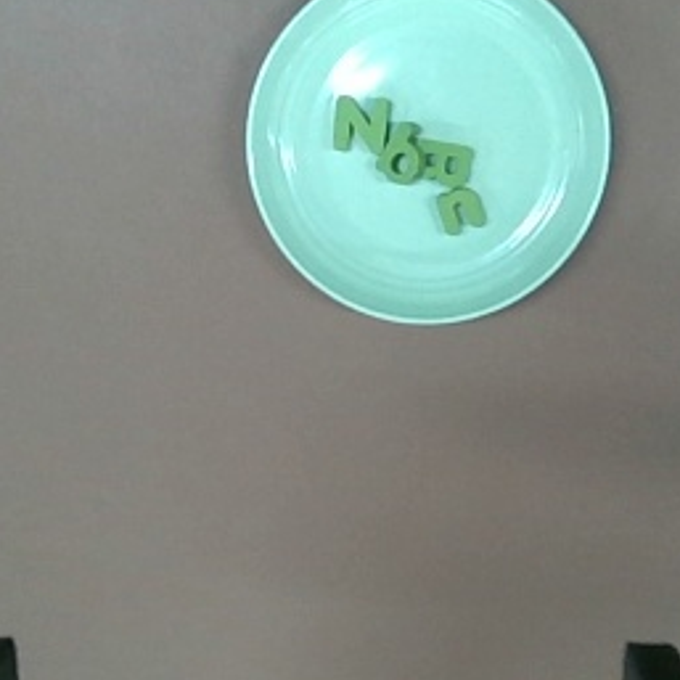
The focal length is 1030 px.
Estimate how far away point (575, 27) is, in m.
0.571
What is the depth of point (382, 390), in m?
0.618
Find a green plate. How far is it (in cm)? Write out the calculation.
Location: (477, 64)
Opposite edges: (247, 141), (609, 141)
Size in the image = 609 - 247 = 362 px
Physical size ≈ 19.9 cm
Distance = focal length × physical size / size in the image = 1030 × 19.9 / 362 = 56.6 cm
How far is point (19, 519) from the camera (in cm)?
64.4
